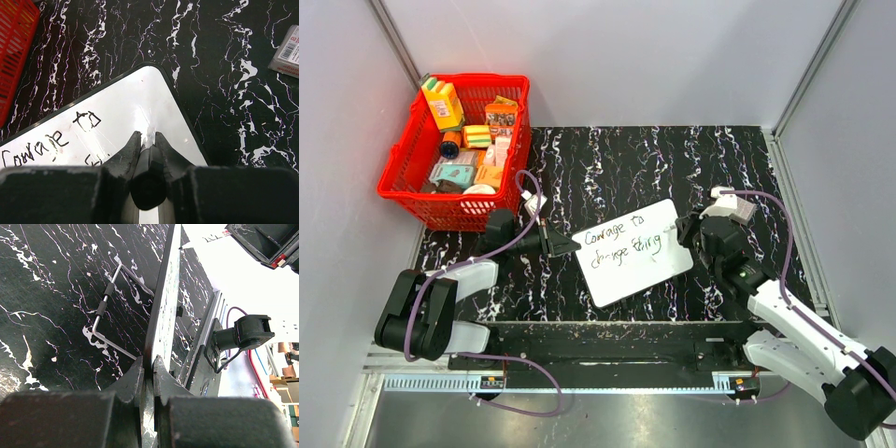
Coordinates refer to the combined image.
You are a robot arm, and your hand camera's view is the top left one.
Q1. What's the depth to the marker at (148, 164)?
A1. About 3.5 inches.

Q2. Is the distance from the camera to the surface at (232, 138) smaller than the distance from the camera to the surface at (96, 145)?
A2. no

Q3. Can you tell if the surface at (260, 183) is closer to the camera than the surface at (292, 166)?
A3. yes

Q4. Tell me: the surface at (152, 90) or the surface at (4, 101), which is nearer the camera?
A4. That's the surface at (152, 90).

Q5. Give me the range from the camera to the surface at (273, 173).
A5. Maybe 1.3 inches.

